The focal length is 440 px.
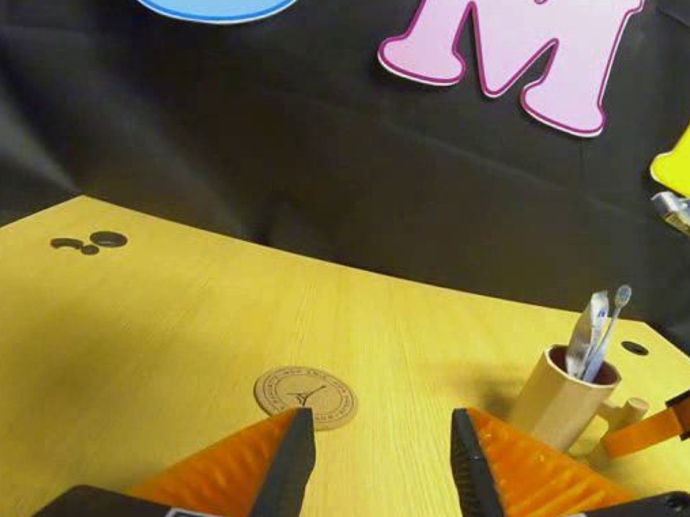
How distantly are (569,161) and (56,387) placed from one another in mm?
696

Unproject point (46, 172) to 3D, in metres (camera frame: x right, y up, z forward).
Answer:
(-0.499, 0.146, 0.588)

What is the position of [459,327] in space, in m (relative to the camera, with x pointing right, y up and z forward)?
(0.154, -0.108, 0.573)

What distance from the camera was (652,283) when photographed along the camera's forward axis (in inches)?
27.34

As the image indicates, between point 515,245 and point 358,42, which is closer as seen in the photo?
point 358,42

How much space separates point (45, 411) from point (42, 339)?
96mm

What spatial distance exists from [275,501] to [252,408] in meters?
0.254

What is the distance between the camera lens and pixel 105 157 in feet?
1.946

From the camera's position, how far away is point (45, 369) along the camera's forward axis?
11.10 inches

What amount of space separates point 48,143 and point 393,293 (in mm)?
614

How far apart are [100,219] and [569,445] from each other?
673 millimetres

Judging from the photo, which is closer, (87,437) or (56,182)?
(87,437)

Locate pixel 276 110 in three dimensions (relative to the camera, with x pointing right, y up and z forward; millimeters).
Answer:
(-95, 222, 550)

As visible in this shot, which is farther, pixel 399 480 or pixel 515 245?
pixel 515 245

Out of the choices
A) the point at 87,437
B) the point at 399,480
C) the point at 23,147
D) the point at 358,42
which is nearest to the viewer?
the point at 87,437

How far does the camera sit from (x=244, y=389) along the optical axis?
1.148 feet

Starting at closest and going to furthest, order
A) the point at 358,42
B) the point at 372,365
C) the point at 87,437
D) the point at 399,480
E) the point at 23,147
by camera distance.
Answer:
the point at 87,437, the point at 399,480, the point at 372,365, the point at 358,42, the point at 23,147

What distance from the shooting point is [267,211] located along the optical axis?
65.1cm

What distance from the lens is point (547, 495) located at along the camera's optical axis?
0.089m

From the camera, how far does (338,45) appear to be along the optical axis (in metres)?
0.495

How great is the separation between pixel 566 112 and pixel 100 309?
652mm

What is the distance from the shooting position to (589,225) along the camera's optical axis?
63.3 centimetres

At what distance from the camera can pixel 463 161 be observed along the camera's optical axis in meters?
0.583
